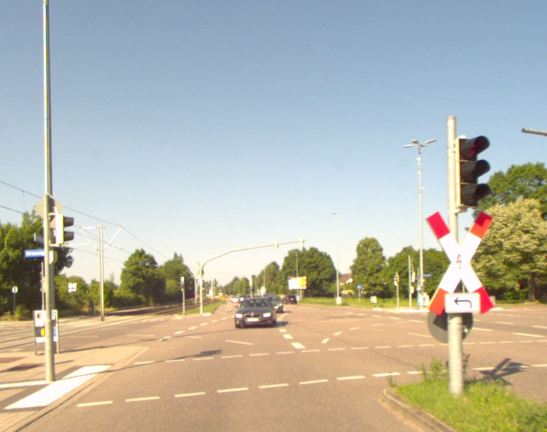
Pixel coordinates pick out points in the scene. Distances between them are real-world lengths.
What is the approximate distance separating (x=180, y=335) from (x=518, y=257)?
4323cm

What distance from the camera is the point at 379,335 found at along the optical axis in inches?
681

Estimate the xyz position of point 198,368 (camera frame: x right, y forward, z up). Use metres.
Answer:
(-1.72, 9.64, -3.38)

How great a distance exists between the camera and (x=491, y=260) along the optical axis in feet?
175

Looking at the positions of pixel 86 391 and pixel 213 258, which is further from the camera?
pixel 213 258

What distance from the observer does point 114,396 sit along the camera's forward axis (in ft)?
23.2

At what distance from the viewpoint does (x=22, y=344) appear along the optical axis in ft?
55.8

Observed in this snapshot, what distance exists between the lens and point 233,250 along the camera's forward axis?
4120cm

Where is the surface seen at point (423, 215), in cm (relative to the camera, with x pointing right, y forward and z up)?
(1237, 4141, -23)

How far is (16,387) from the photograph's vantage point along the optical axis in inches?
309

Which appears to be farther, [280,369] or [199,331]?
[199,331]

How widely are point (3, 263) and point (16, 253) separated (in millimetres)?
1441

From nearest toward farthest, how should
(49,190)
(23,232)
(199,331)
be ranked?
(49,190) < (199,331) < (23,232)

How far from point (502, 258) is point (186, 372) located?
50.8 m

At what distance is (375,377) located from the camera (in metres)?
8.43

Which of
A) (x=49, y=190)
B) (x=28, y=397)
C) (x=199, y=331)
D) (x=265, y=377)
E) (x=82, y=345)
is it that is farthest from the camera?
(x=199, y=331)

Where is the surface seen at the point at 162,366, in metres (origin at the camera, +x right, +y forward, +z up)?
(-2.66, 10.12, -3.51)

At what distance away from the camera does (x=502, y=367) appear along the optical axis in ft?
32.3

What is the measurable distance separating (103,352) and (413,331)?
12.6 meters

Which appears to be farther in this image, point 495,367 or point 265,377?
point 495,367

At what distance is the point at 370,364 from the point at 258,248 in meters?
31.7

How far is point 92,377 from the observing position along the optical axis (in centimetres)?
877

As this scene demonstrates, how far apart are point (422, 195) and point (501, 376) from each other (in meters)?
34.2
